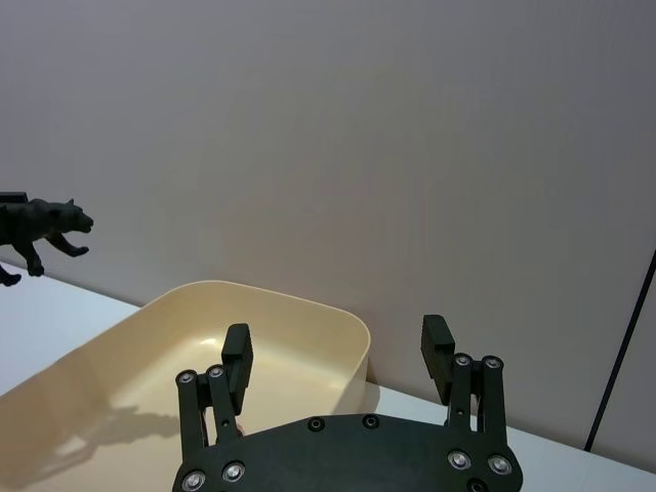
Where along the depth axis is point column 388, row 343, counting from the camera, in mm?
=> 409 mm, roughly.
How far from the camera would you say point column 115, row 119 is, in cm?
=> Somewhere near 45.2 cm.
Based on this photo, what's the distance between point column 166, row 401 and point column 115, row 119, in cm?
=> About 31.4 cm, straight-line.
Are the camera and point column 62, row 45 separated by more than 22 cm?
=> Yes
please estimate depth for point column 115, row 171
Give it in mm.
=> Around 489 mm.
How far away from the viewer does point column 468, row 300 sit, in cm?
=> The camera is 34.7 cm from point column 468, row 300.
